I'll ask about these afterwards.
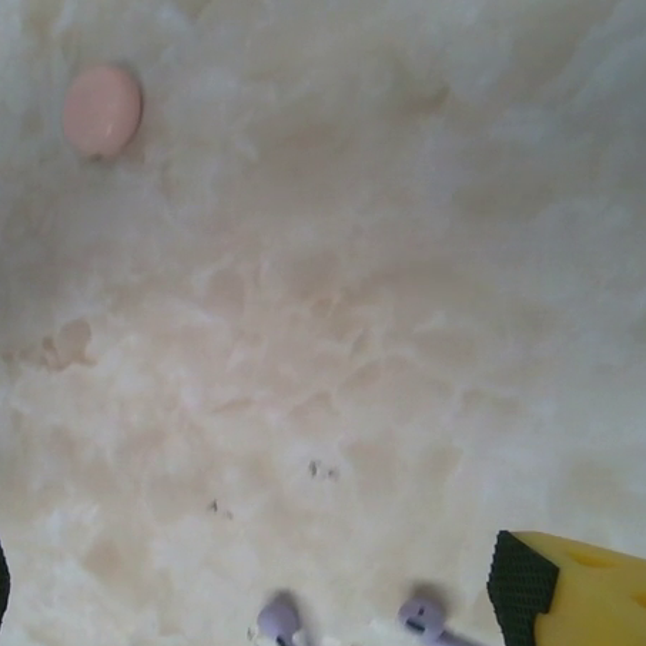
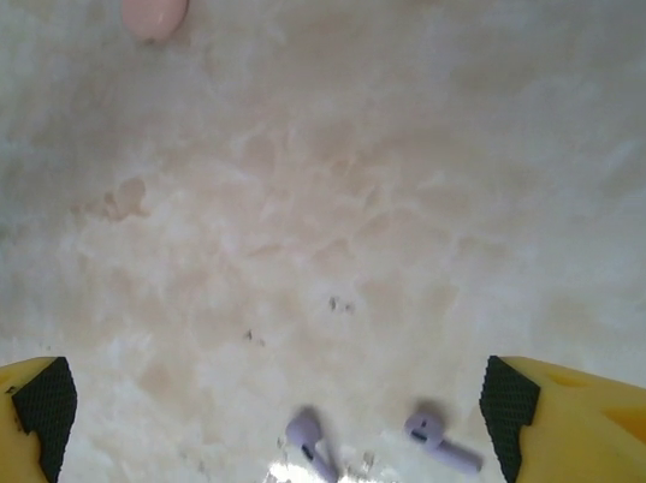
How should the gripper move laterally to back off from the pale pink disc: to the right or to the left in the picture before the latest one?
right
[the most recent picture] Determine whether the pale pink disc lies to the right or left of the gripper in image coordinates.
left
